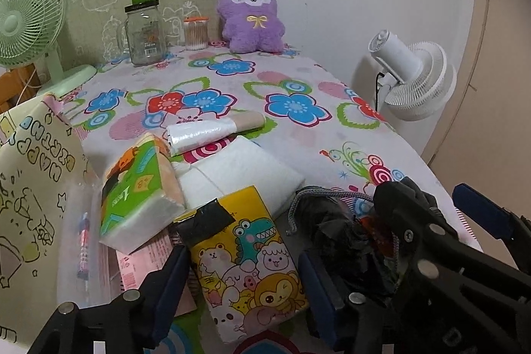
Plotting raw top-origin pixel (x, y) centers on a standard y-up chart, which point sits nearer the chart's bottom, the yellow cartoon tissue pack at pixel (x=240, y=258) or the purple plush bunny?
the purple plush bunny
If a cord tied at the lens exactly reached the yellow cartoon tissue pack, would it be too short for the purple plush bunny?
yes
